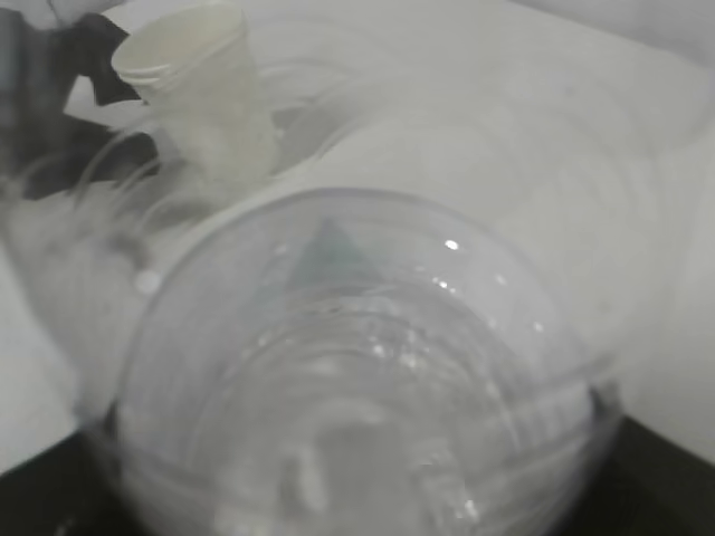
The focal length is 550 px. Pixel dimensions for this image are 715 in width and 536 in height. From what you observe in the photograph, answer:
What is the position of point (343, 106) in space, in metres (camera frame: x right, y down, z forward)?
(-0.012, -0.098, 0.380)

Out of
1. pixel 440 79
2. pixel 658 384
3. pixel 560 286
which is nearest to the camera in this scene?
pixel 658 384

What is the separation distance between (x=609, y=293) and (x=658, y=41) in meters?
0.21

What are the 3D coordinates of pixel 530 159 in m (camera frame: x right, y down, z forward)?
(0.090, -0.047, 0.291)

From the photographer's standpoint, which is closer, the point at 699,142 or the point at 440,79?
the point at 699,142

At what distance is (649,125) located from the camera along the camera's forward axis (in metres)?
0.29

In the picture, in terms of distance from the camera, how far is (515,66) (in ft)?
1.18

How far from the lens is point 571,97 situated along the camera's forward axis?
0.32 m

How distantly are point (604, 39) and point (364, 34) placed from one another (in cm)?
18.7

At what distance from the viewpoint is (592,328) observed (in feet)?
0.69

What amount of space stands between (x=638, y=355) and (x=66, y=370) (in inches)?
9.62

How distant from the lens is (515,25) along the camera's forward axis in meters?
0.40

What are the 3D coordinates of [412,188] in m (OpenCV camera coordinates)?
(0.029, -0.032, 0.298)

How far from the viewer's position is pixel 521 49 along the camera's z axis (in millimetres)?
371

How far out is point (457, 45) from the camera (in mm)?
399

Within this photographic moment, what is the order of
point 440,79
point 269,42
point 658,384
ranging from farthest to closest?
point 269,42
point 440,79
point 658,384

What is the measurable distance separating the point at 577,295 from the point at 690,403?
0.06 m

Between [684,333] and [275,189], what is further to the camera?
[275,189]

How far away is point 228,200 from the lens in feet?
1.07

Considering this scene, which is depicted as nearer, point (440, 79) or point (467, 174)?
point (467, 174)

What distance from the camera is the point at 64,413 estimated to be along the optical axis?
246 mm

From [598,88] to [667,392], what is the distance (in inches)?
7.70

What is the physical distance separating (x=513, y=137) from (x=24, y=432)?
0.927 feet
